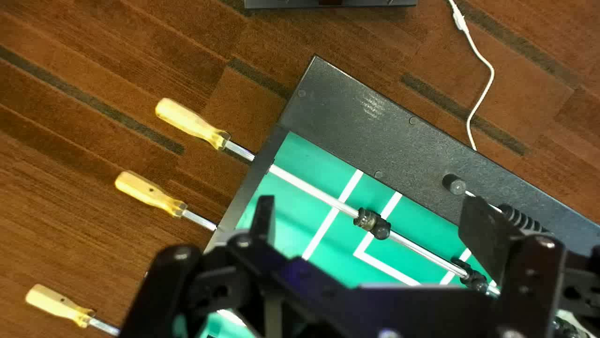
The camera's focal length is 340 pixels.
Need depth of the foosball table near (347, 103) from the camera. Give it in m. About 0.51 metres from the camera.
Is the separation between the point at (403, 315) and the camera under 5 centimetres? no
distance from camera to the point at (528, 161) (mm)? 1455 millimetres.
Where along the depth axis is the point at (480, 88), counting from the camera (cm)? The camera is 138 centimetres from the point at (480, 88).
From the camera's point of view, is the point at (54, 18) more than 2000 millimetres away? no
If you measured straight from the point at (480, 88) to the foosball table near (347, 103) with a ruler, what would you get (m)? Just about 1.10 metres.
